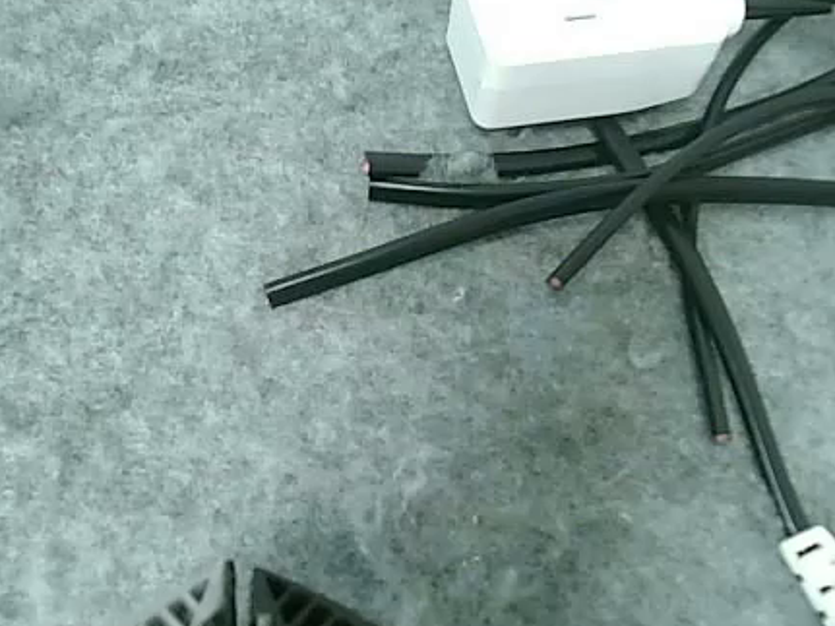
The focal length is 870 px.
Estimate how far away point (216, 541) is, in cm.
16.0
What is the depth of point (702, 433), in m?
0.171
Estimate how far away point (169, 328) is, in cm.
17.2
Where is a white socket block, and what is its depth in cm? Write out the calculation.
Pixel: (545, 45)
Edges: (450, 51), (717, 51)
Span in pixels = 717 − 450 = 267 px
Real span ≈ 5.3 cm
Depth = focal length × real span ÷ span in pixels = 870 × 5.3 ÷ 267 = 17.3 cm
